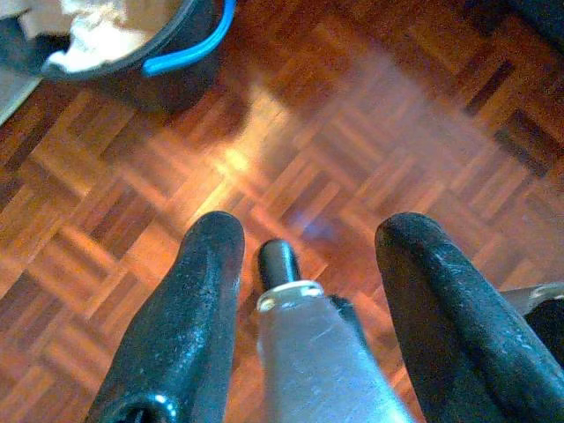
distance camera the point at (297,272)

The distance from the camera to the point at (297,272) is 24.6 in.

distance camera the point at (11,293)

The distance from the camera to the point at (11,293) is 25.4 in.

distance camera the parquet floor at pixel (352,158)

The distance from the camera to the parquet floor at pixel (352,158) is 26.1 in.

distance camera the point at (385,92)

The distance from the camera to the point at (385,92) is 26.0 in.

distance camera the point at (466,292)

The distance from the camera to the point at (466,292) is 2.5 in.

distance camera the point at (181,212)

The distance from the camera to the point at (181,212) is 25.7 in.

